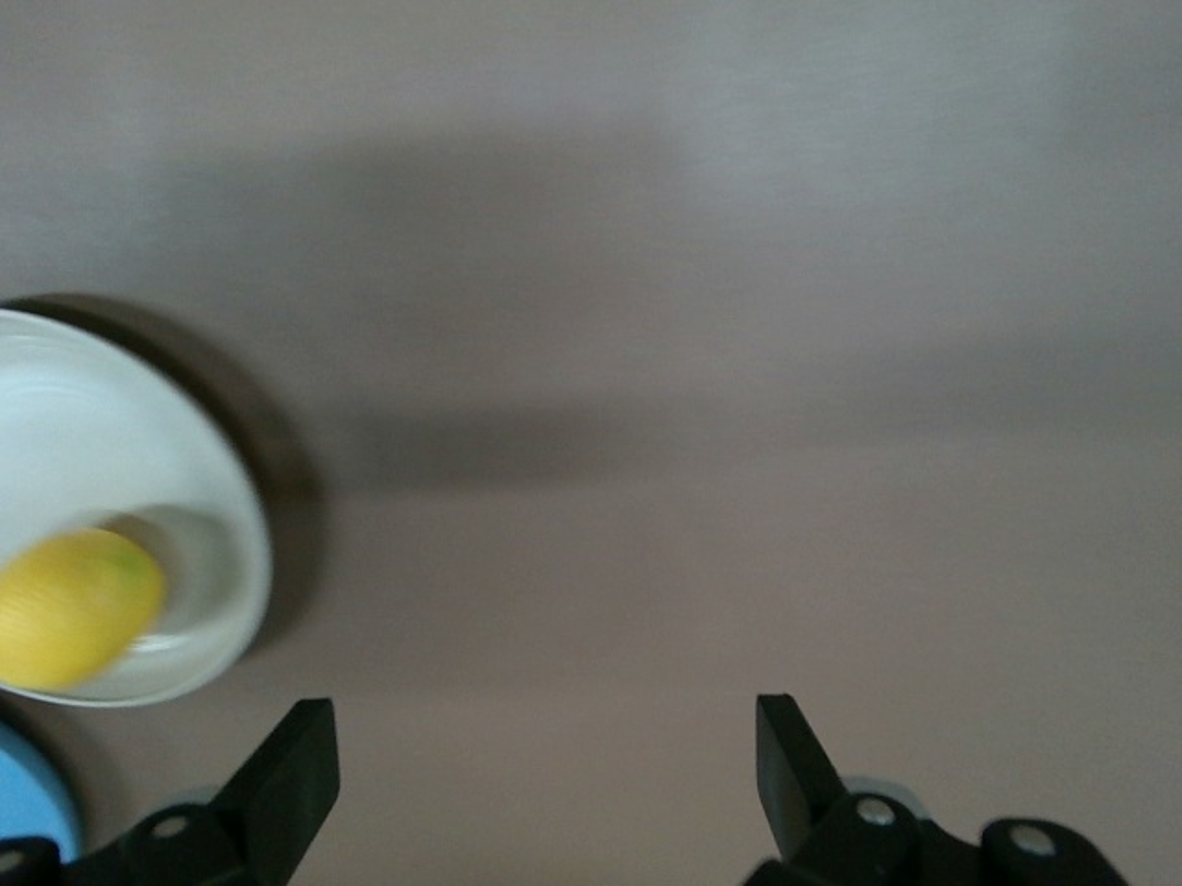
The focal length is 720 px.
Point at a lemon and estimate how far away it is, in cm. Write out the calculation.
Location: (74, 606)
Edges: (83, 530), (83, 682)
Size in pixels = 682 - 530 = 152 px
Real size ≈ 6.3 cm
Distance = focal length × real size / size in pixels = 720 × 6.3 / 152 = 29.8 cm
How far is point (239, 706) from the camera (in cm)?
38.2
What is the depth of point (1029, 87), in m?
0.26
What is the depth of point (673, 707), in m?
0.37
